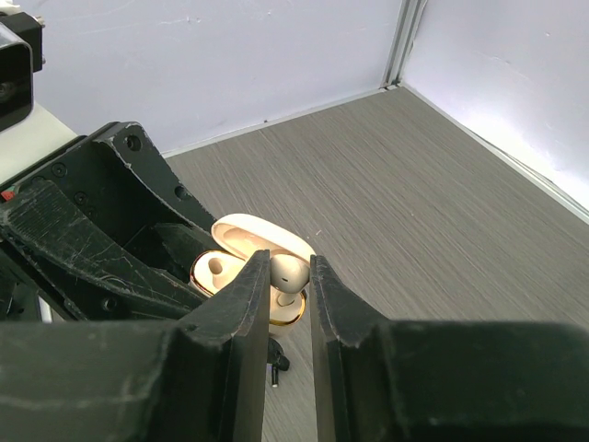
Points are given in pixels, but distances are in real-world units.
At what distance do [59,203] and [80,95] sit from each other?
0.47 metres

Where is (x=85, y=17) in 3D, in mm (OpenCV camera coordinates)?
(-269, -259, 455)

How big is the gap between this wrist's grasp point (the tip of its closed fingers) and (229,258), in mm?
35

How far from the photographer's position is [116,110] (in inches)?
21.90

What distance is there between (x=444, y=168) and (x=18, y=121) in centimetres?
57.6

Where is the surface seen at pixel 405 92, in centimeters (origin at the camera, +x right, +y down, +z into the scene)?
(22.6, -26.4, 74.0)

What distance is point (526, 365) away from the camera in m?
0.03

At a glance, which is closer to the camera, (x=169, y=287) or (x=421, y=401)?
(x=421, y=401)

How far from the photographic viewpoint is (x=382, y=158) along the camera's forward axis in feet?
1.98

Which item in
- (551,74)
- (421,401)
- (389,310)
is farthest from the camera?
(551,74)

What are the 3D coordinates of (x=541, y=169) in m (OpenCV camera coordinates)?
(0.426, -0.088, 0.618)

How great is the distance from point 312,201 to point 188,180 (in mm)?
191

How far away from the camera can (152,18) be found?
494mm

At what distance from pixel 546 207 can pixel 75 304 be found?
2.053 ft

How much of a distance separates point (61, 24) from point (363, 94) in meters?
0.51

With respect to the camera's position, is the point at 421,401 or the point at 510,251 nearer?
the point at 421,401

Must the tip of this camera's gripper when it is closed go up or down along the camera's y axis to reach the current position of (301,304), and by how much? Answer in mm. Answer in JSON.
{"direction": "down", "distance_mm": 20}

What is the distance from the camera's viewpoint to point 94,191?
162 mm

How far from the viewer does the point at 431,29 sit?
705 millimetres

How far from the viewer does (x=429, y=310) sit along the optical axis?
43.1 centimetres

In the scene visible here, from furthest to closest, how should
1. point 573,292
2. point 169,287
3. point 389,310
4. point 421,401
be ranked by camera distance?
1. point 573,292
2. point 389,310
3. point 169,287
4. point 421,401

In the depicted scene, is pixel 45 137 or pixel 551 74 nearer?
pixel 45 137

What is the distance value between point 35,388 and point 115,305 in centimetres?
14.9

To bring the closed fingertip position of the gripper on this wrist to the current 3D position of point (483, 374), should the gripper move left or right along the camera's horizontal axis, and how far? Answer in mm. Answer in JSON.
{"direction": "right", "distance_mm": 19}

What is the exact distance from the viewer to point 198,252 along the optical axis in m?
0.17

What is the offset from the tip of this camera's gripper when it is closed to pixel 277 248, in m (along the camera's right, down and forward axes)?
(-0.005, -0.006, 0.007)

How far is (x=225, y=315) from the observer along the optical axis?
84 mm
